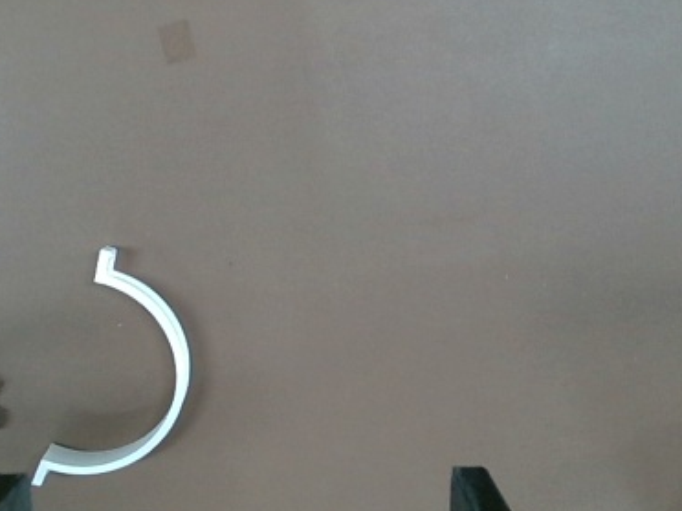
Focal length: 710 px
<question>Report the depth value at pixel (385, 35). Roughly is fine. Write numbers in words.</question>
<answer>Fifty-four centimetres.</answer>
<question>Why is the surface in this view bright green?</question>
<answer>It isn't green; it's brownish.</answer>
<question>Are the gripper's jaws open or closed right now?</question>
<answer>The gripper is open, with its two dark tips far apart.</answer>
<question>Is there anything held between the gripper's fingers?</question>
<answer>No, nothing is held.</answer>
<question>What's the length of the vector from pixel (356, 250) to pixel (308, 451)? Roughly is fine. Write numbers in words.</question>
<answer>Seventeen centimetres.</answer>
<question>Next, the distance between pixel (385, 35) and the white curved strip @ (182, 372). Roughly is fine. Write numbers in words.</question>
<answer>Thirty centimetres.</answer>
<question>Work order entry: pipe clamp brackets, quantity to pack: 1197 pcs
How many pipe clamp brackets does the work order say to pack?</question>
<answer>The work order says to pack 1197 pcs.</answer>
